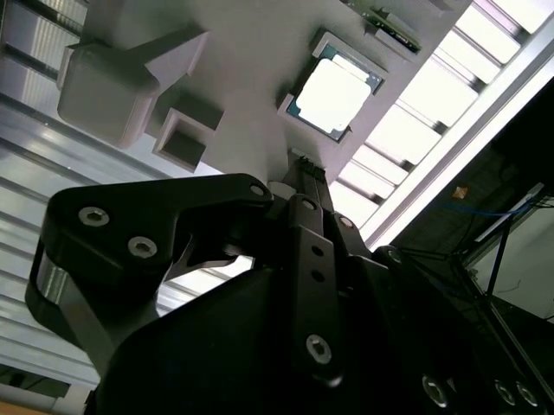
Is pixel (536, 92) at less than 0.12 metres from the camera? No.
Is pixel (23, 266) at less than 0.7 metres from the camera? Yes.
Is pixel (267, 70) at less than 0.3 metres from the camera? Yes.
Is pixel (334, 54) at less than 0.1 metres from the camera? No.
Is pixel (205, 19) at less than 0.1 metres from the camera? No.
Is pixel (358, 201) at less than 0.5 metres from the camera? Yes.
